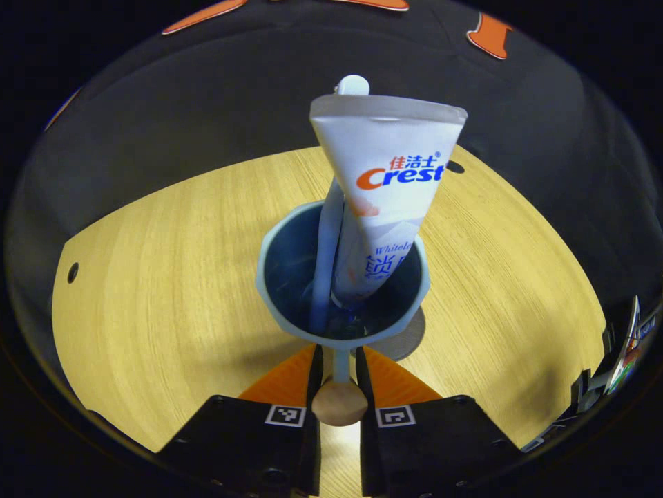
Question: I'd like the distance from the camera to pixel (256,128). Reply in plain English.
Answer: Looks like 14.6 inches.

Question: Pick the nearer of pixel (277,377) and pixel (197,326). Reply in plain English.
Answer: The closer one is pixel (277,377).

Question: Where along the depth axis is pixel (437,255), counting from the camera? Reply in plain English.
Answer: Pixel (437,255) sits about 10.6 inches away.

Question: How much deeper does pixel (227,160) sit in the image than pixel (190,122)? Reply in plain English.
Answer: About 4.4 inches further away.

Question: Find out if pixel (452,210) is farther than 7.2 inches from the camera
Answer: yes

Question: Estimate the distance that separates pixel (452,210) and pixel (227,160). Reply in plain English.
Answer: That's roughly 18.2 inches.

